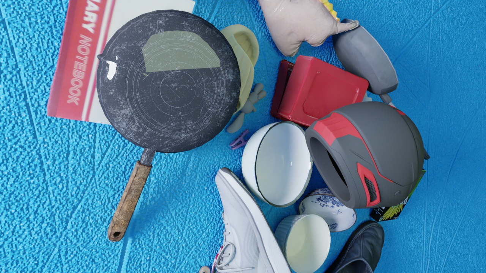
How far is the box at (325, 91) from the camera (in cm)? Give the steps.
Endpoints: (278, 73), (362, 100)
Real span ≈ 17.4 cm
Apparent span = √((362 - 278)² + (100 - 73)²) = 88 px
Focal length ≈ 350 px
Depth = focal length × real span / apparent span = 350 × 17.4 / 88 = 69.2 cm
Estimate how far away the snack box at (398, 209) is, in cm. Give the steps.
Endpoints: (369, 215), (425, 171)
Real span ≈ 17.2 cm
Apparent span = √((425 - 369)² + (215 - 171)²) = 71 px
Depth = focal length × real span / apparent span = 350 × 17.2 / 71 = 84.8 cm
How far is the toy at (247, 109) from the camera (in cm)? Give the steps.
Endpoints: (263, 84), (230, 133)
Real span ≈ 10.7 cm
Apparent span = √((263 - 230)² + (133 - 84)²) = 59 px
Depth = focal length × real span / apparent span = 350 × 10.7 / 59 = 63.5 cm
